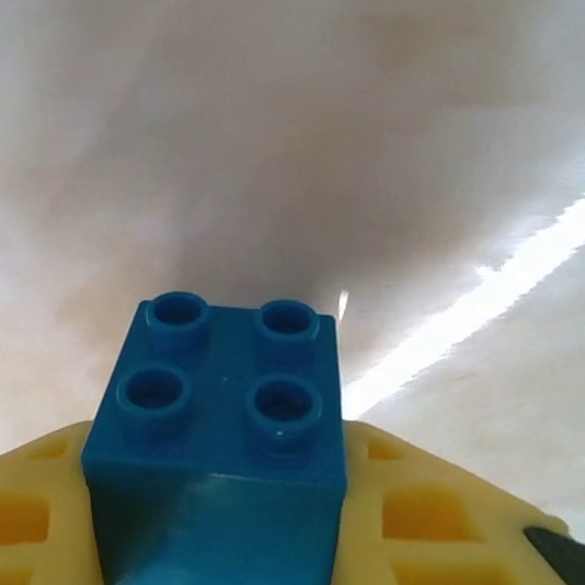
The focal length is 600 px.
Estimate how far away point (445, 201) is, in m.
0.104
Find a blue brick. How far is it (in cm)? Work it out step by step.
Location: (214, 457)
Edge pixels: (86, 442), (343, 442)
Size in pixels = 343 - 86 = 257 px
Actual size: about 3.1 cm
Depth = focal length * actual size / size in pixels = 600 * 3.1 / 257 = 7.2 cm
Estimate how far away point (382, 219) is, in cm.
10.8
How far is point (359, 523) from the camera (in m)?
0.065
